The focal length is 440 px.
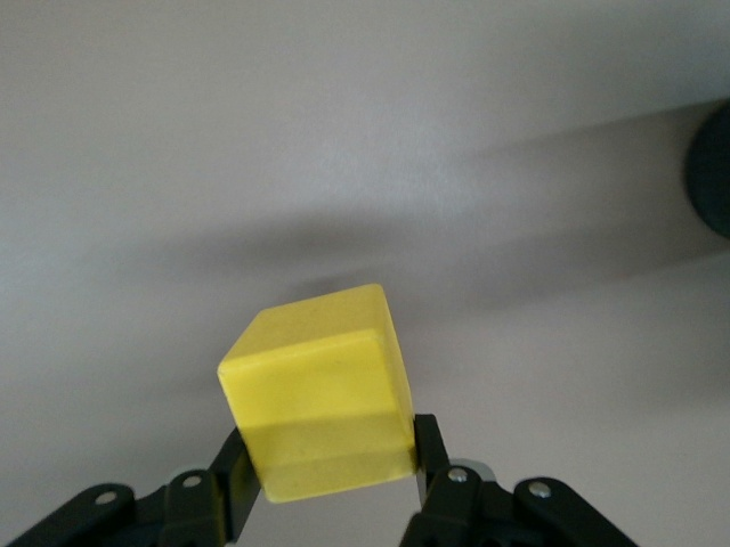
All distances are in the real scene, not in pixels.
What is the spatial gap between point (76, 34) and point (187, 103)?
0.078 meters

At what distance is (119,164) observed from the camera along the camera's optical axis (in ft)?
0.909

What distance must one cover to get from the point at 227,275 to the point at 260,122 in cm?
9.9

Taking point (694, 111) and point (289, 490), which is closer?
point (289, 490)

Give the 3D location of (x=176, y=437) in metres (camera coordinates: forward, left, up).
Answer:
(0.299, 0.131, -0.110)

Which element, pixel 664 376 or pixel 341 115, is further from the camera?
pixel 664 376

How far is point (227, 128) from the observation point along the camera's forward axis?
0.275 metres

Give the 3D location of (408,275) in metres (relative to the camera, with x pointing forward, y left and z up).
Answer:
(0.286, -0.026, 0.000)

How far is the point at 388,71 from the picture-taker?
0.891 ft

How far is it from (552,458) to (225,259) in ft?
0.849

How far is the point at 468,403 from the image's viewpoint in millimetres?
296

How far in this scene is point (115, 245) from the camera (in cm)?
28.3

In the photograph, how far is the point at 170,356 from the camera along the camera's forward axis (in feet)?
0.958

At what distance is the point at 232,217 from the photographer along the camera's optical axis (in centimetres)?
28.2

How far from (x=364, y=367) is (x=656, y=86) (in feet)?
0.894

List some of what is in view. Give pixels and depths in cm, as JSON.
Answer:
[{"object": "yellow block", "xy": [324, 393], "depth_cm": 13.1}]

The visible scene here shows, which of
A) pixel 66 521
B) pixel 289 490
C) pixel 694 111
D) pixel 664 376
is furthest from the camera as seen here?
pixel 664 376

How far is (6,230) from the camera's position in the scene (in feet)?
0.924
